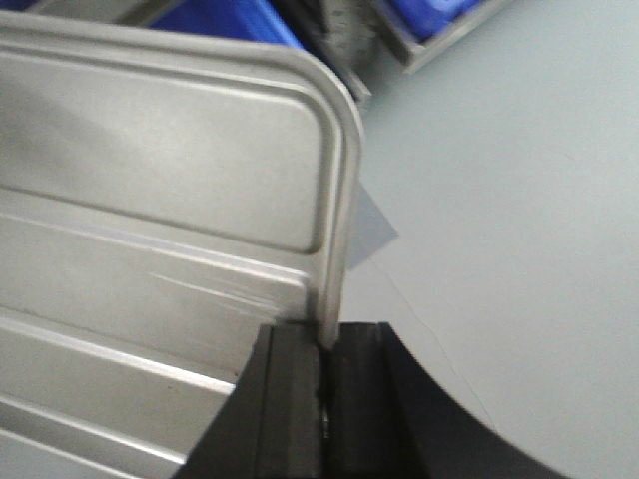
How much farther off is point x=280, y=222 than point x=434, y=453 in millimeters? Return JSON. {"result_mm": 55}
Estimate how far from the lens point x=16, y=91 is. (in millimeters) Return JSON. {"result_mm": 124}
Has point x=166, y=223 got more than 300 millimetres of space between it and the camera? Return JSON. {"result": false}
